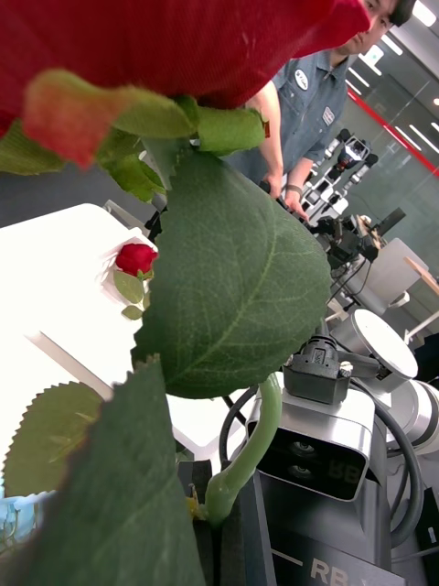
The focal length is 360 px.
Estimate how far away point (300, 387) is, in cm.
12.0
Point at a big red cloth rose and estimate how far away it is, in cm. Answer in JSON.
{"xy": [132, 259], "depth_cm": 66.9}
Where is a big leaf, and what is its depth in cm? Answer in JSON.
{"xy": [230, 286], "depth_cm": 7.0}
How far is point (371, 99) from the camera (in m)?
3.746
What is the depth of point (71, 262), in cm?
72.9
